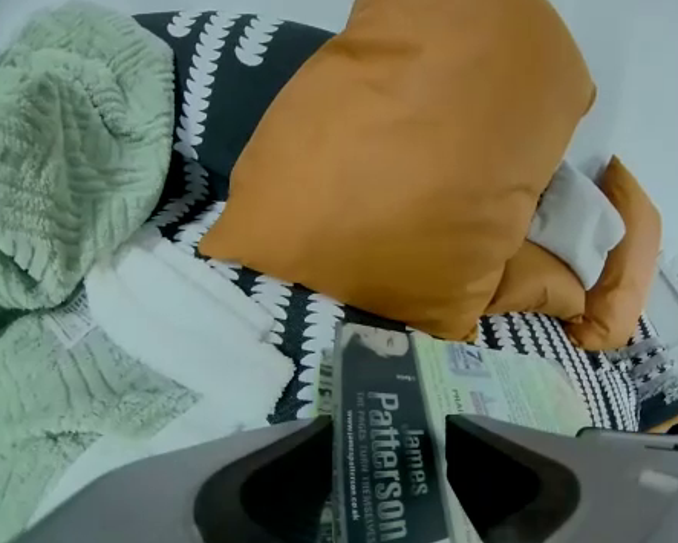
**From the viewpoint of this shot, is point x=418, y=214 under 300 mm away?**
yep

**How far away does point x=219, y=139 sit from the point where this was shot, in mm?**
325 mm

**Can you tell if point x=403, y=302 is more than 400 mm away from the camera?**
nope

